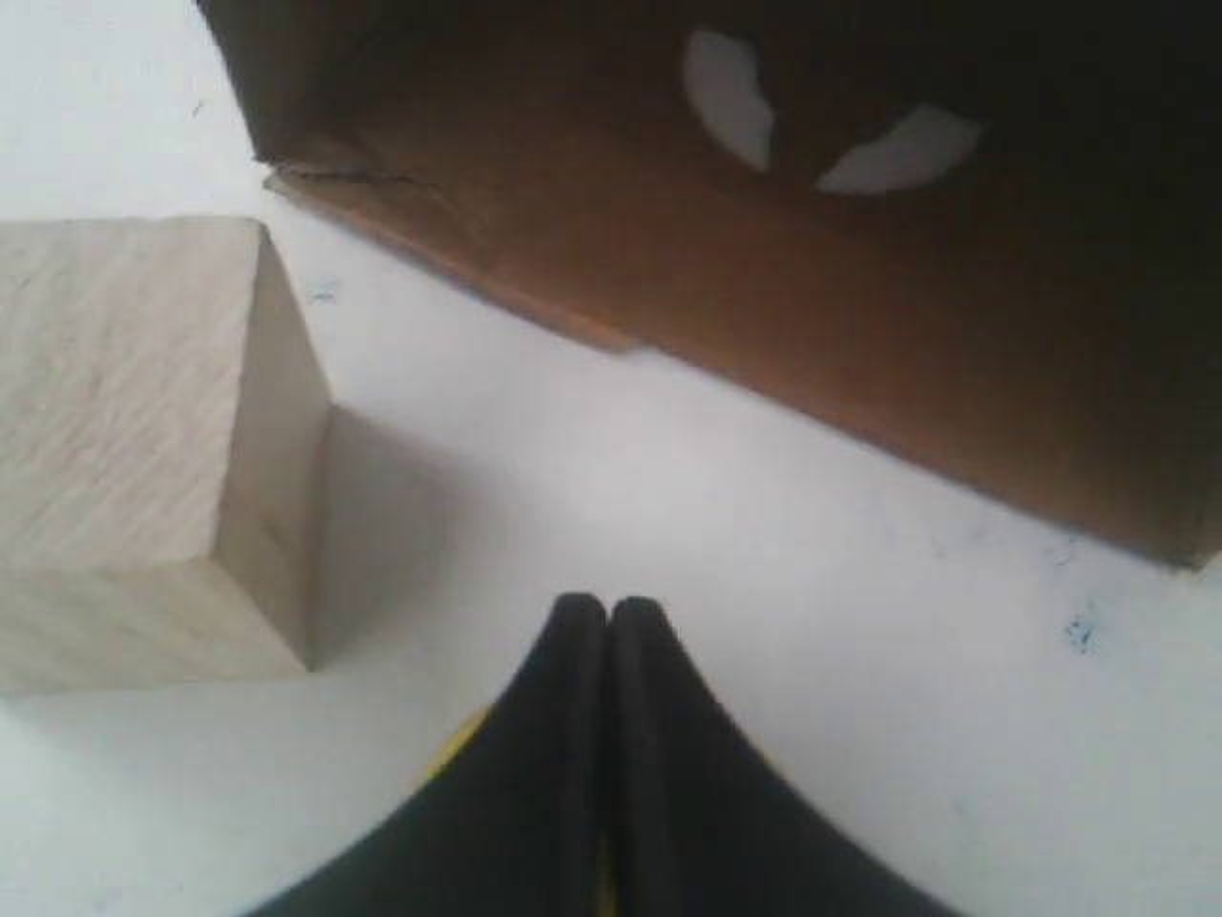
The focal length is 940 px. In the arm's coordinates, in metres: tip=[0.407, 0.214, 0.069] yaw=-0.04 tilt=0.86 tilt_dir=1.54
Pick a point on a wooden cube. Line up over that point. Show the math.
Wooden cube: at (132, 440)
Where the gripper would land: (600, 757)
Error right in the image: about -0.068 m
Error up in the image: about 0.032 m
Image right, in the arm's axes = (cos(yaw), sin(yaw)) = (cos(-0.04), sin(-0.04)) = (0.999, -0.040)
Image up, in the arm's axes = (-sin(yaw), cos(yaw)) = (0.040, 0.999)
Move = error right * image right + error up * image up = -0.068 * (0.999, -0.040) + 0.032 * (0.040, 0.999) = (-0.067, 0.035) m
Goal = tip + move = (0.407, 0.214) + (-0.067, 0.035) = (0.340, 0.249) m
Length of the move = sqrt((-0.067)^2 + 0.035^2) = 0.076 m
Lined up before the move (within 0.02 m)? 0.076 >= 0.02, so no
